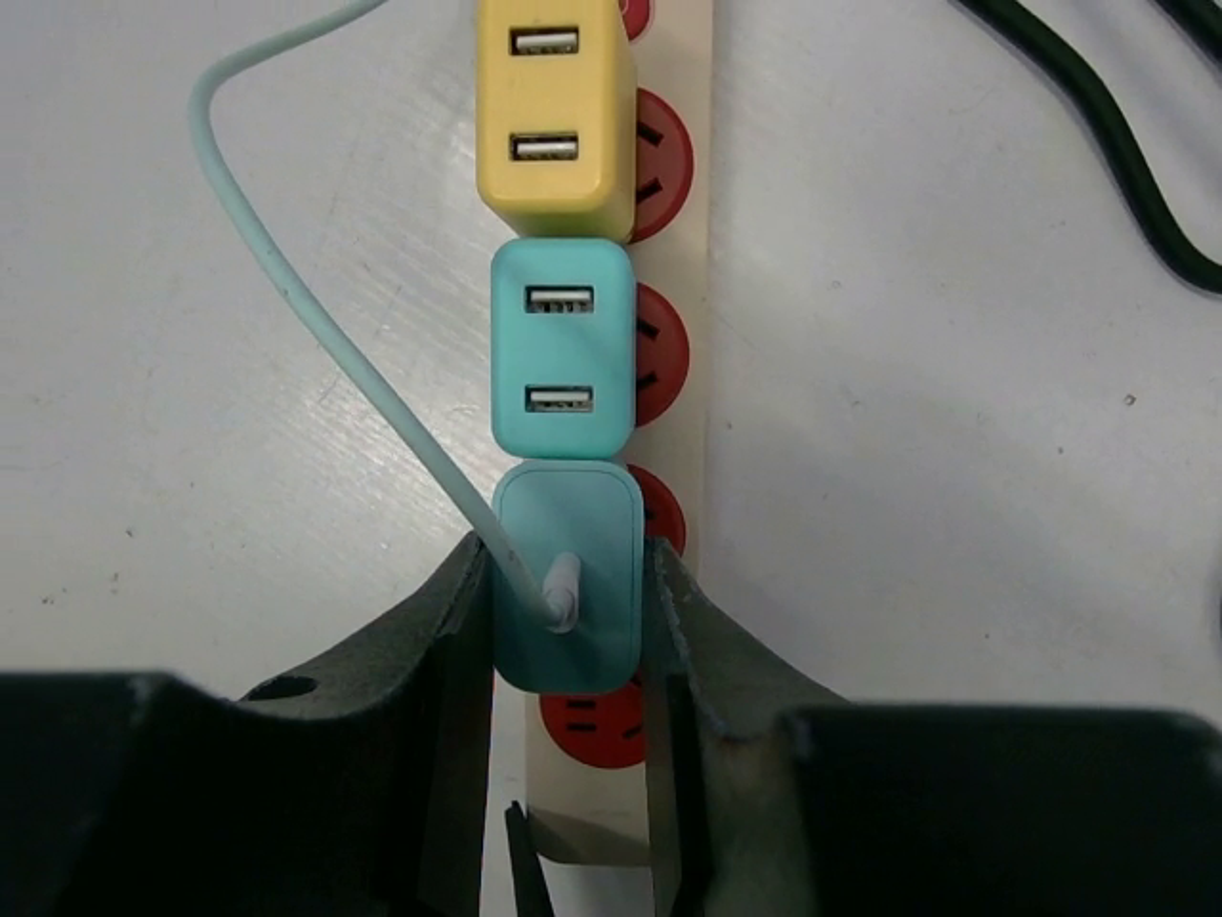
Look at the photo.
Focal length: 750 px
Compared with the yellow adapter, does the beige power strip need the focus ring turned more toward infinity?
Yes

Which of the yellow adapter or the teal charger block at pixel column 562, row 291 survives longer if the picture is cropped downward from its top?
The teal charger block

In 'the yellow adapter is ___ the camera than the beige power strip', which phrase, closer to or farther from, would make the sentence wrong?
Farther from

